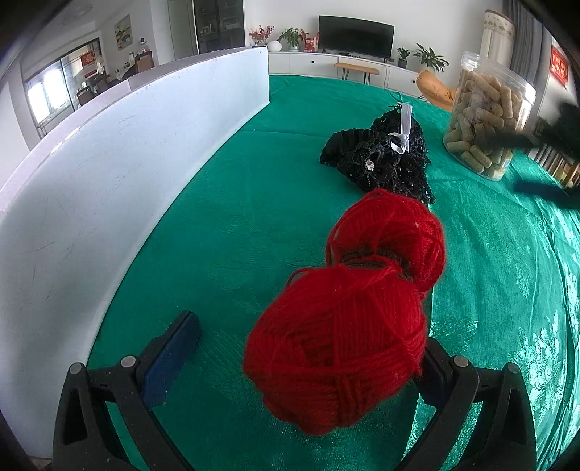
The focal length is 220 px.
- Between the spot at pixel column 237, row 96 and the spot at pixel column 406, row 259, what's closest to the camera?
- That would be the spot at pixel column 406, row 259.
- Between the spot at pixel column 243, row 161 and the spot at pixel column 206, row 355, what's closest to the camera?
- That would be the spot at pixel column 206, row 355.
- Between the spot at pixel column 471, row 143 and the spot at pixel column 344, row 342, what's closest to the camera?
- That would be the spot at pixel column 344, row 342.
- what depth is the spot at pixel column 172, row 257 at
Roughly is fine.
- It's 14 cm away.
